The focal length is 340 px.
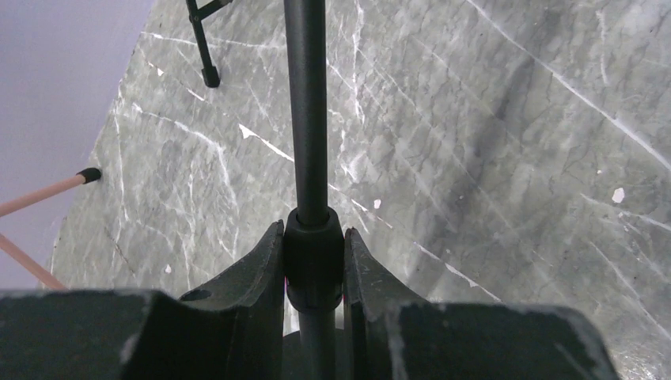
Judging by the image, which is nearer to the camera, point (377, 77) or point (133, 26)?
point (377, 77)

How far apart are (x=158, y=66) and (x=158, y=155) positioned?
124 mm

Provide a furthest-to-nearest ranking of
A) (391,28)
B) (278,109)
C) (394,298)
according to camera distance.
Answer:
(278,109)
(391,28)
(394,298)

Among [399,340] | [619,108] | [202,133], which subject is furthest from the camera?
[202,133]

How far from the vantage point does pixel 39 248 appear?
53.7cm

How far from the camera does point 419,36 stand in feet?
0.84

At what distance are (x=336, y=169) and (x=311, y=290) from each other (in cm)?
20.5

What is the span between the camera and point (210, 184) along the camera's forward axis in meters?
0.36

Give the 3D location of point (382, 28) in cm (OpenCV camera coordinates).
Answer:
(3.9, -13.2, 27.6)

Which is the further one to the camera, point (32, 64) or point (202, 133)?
point (32, 64)

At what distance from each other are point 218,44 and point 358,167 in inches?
9.47

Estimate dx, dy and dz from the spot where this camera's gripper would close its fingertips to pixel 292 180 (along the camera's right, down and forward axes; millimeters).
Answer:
(-31, -27, 153)

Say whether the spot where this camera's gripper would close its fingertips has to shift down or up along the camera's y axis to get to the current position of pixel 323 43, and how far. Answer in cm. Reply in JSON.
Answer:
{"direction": "up", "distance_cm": 5.8}

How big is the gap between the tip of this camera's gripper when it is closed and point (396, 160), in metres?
0.12

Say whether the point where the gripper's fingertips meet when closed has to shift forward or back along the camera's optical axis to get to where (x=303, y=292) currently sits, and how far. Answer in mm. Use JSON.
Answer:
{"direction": "back", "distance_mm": 71}

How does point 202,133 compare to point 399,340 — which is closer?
point 399,340

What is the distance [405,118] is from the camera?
0.26 m

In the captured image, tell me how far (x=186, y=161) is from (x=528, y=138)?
33.8 centimetres

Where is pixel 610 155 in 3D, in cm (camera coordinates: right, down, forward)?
(15.3, -2.0, 18.8)

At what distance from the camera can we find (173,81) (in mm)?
422

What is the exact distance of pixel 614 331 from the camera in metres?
0.18

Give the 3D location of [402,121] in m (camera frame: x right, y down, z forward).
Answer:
(0.051, -0.053, 0.256)

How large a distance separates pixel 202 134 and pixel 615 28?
35.9 cm

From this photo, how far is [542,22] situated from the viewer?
0.703 feet

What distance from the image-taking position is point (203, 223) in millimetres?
357

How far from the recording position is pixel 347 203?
10.66 inches

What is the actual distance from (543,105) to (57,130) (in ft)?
1.92
